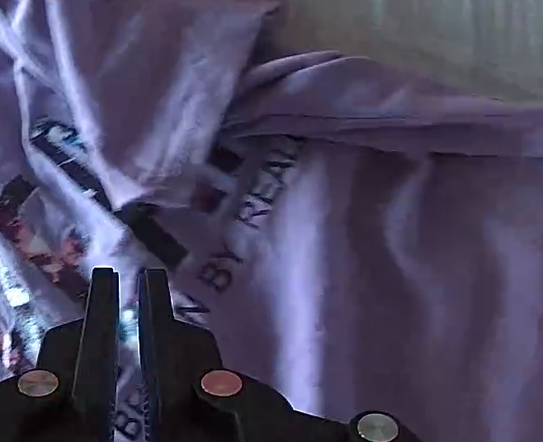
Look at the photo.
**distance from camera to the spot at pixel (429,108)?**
Roughly 0.165 meters

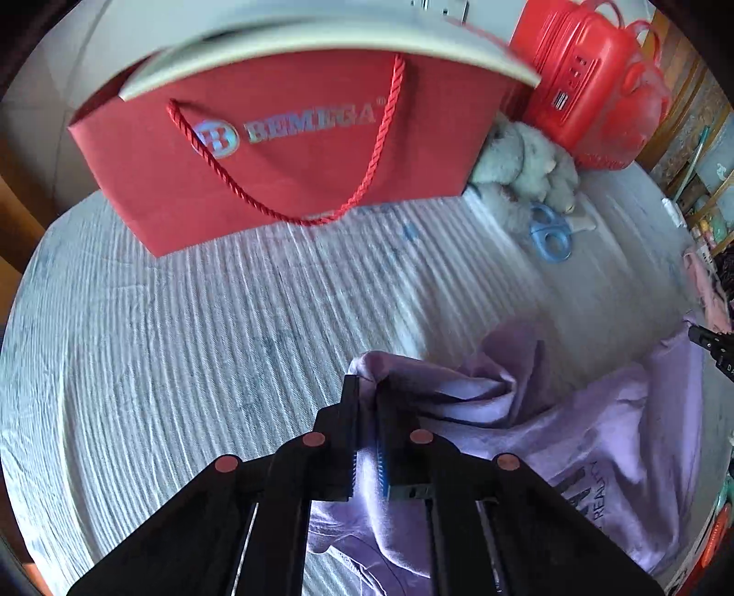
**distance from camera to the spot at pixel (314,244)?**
Roughly 0.205 meters

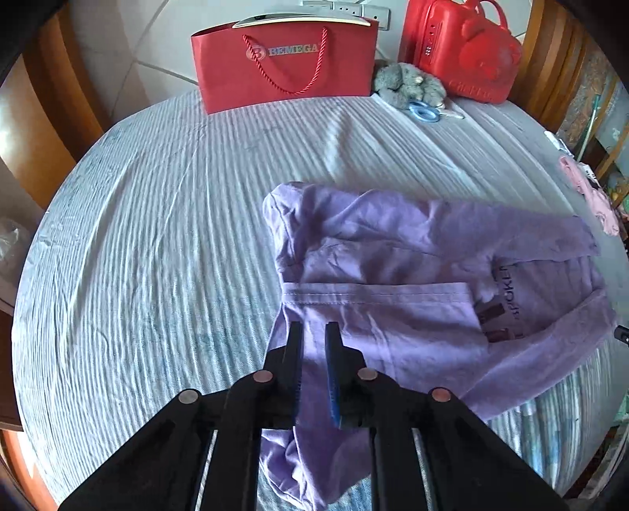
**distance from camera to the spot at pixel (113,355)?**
Roughly 0.156 meters

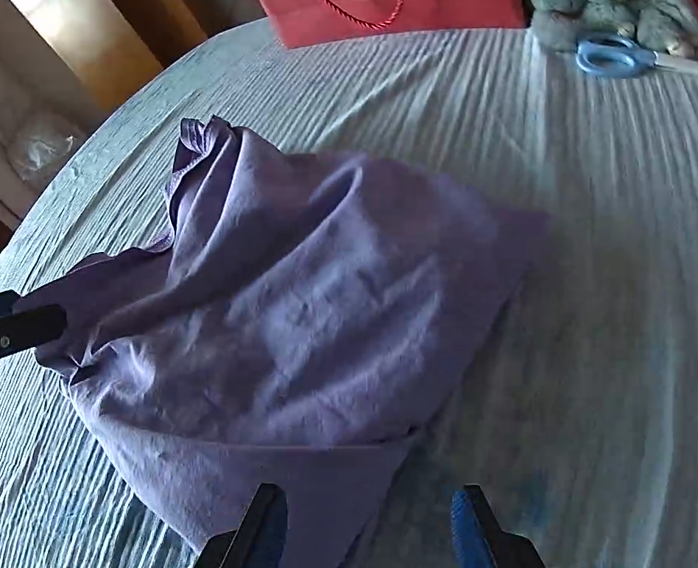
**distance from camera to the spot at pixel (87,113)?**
Roughly 1.316 meters

